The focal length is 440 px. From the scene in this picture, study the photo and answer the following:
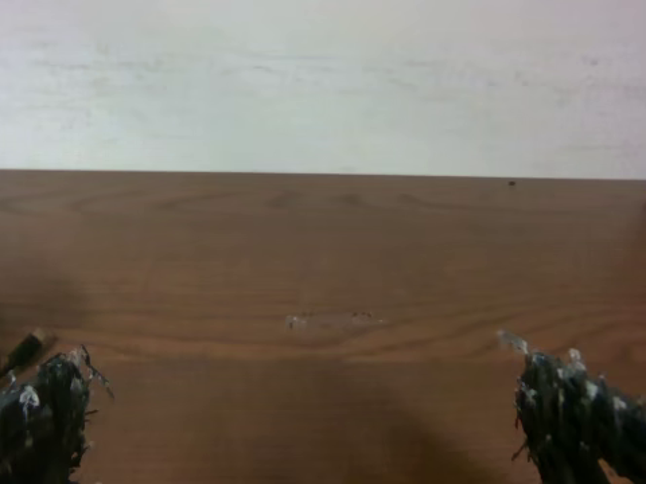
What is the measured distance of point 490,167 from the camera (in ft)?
2.097

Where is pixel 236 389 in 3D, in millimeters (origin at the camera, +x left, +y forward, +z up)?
(60, 295, -101)

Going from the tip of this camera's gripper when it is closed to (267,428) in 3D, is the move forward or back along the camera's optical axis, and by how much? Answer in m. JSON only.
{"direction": "forward", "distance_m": 0.178}

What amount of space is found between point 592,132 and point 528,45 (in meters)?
0.166

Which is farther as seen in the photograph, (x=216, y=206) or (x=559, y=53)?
(x=559, y=53)

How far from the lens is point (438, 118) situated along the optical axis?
59.5 cm

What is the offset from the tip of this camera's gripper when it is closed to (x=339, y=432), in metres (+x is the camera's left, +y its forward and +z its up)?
(-0.017, 0.180, -0.085)

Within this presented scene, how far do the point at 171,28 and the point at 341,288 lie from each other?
36.9cm

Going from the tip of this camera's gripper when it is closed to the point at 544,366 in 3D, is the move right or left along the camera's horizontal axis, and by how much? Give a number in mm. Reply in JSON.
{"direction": "right", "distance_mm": 49}

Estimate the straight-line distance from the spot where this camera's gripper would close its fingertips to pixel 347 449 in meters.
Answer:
0.195

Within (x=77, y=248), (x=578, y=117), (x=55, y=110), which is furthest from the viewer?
(x=578, y=117)

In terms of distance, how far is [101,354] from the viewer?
31.0 cm

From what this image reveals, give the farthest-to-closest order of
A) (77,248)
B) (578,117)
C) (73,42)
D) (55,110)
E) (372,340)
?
(578,117)
(55,110)
(73,42)
(77,248)
(372,340)

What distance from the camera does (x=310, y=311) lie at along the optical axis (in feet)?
1.211

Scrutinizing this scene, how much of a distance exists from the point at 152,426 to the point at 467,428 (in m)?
0.199

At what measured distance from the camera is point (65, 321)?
0.335 metres

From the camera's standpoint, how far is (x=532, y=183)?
2.096 ft

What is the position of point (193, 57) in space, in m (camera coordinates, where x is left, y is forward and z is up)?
(0.159, 0.522, 0.227)

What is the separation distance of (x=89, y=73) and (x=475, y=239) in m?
0.502

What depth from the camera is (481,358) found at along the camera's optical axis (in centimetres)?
33.8

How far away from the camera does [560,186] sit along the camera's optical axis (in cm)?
63.6

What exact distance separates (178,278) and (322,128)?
0.297m

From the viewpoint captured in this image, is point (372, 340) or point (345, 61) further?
point (345, 61)

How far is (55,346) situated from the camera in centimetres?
31.3

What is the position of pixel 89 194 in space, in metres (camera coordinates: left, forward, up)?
(0.291, 0.522, 0.059)

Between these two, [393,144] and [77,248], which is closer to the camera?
[77,248]

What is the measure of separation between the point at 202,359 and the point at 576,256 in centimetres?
39.6
